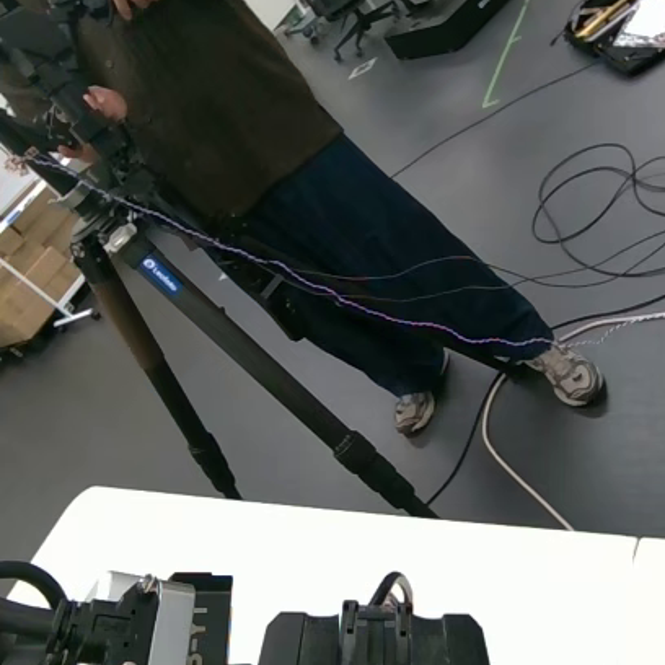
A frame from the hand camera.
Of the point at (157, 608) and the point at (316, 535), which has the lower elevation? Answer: The point at (316, 535)
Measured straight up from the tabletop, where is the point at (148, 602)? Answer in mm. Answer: 352mm
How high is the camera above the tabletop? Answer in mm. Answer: 435mm
